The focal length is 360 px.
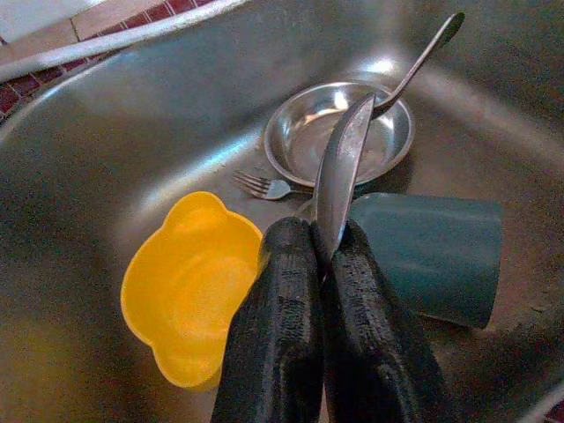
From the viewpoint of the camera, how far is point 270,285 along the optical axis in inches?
2.62

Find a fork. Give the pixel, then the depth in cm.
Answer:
(261, 185), 34.8 cm

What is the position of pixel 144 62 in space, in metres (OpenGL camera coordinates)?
(-0.108, 0.115, -0.275)

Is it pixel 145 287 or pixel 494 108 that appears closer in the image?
pixel 145 287

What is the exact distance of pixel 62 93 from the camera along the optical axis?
0.257 meters

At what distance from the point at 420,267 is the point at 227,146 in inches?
8.89

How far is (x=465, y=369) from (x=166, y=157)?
0.950 ft

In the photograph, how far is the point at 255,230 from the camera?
0.814ft

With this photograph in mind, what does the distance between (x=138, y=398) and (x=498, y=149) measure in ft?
1.104

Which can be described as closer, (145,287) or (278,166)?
(145,287)

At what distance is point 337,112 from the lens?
373 millimetres

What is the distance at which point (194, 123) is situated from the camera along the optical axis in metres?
0.330

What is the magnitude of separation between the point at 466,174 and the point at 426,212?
0.114 m

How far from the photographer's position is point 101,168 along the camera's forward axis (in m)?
0.289

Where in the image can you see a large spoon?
[339,173]

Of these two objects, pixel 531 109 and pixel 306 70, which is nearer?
pixel 531 109

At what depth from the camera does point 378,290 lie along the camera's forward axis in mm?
67

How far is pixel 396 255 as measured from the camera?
0.217m

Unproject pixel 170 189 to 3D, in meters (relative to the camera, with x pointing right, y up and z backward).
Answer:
(-0.107, 0.020, -0.336)
